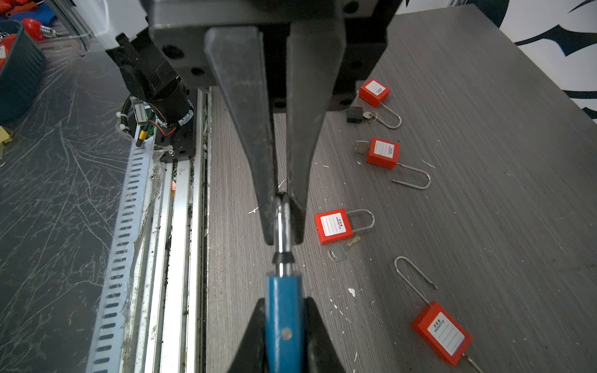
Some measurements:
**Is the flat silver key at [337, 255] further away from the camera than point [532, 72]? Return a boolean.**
False

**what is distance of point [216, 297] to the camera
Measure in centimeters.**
27.9 cm.

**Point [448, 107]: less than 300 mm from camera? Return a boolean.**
False

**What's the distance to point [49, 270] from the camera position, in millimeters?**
294 mm.

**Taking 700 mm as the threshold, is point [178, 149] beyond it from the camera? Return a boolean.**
False

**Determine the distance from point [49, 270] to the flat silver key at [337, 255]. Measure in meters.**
0.407 m.

